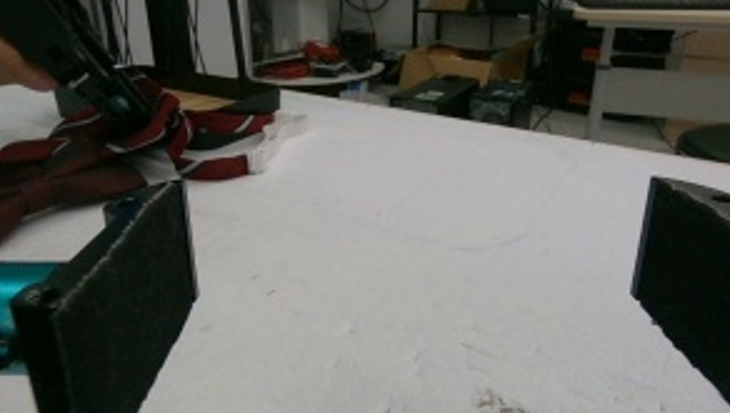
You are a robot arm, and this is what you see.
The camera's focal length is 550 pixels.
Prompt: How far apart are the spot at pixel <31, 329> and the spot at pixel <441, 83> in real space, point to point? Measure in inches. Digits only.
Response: 75.6

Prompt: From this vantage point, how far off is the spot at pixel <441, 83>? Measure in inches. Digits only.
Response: 74.9

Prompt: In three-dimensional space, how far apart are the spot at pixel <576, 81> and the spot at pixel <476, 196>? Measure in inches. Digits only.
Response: 103.2

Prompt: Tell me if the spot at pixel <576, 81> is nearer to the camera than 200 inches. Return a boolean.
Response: True

